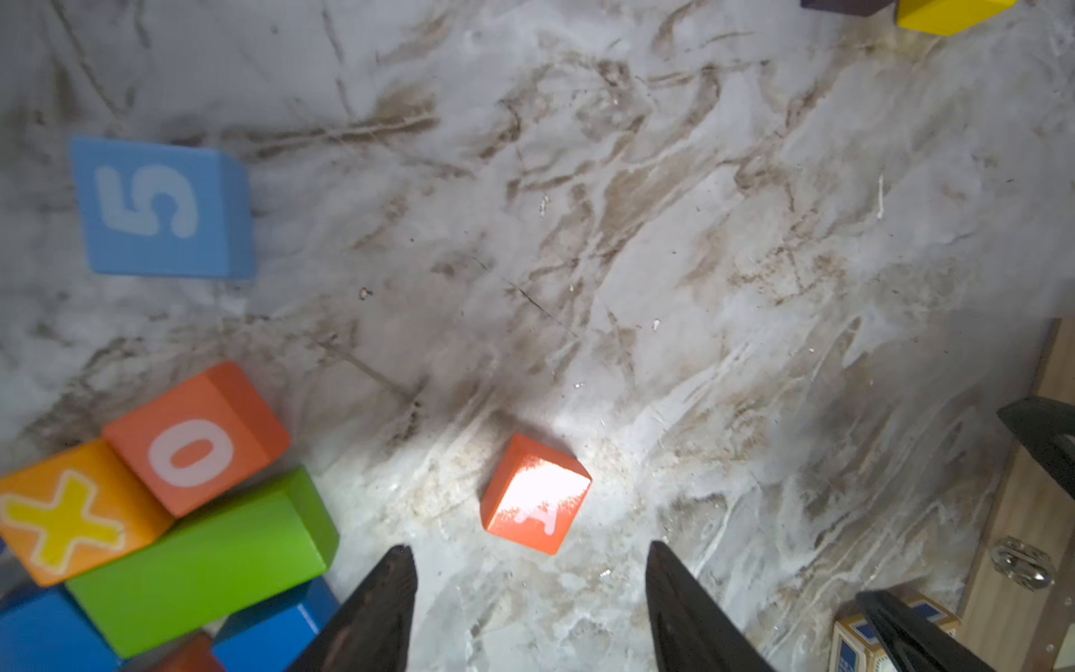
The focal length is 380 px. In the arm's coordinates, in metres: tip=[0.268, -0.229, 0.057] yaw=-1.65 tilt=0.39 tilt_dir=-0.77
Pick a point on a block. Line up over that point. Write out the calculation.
Block: at (534, 494)
Where the gripper would land: (506, 493)
Offset right in the image ≈ 0.010 m
Offset up in the image ≈ -0.001 m
Image right, in the arm's axes = (cos(yaw), sin(yaw)) = (cos(-1.65), sin(-1.65)) = (-0.079, -0.997)
Image up, in the arm's axes = (-sin(yaw), cos(yaw)) = (0.997, -0.079)
Move = offset right · image right + offset up · image up = 0.010 · (-0.079, -0.997) + (-0.001) · (0.997, -0.079) = (-0.002, -0.010) m
Target = tip + move = (0.268, -0.229) + (-0.002, -0.010) = (0.266, -0.239) m
Distance to move = √((-0.002)² + (-0.010)²) = 0.010 m
Lined up to begin with (within 0.02 m)? 0.010 < 0.02, so yes
